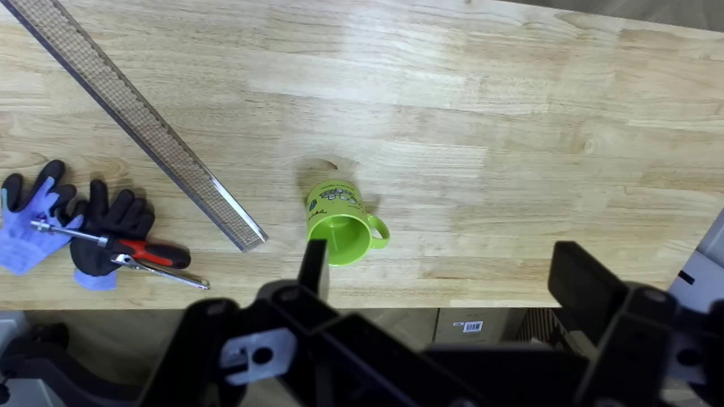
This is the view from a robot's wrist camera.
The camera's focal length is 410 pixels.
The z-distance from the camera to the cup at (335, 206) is 21.1 inches.
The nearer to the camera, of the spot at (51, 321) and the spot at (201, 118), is the spot at (201, 118).
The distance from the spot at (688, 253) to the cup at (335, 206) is 27.8 inches.
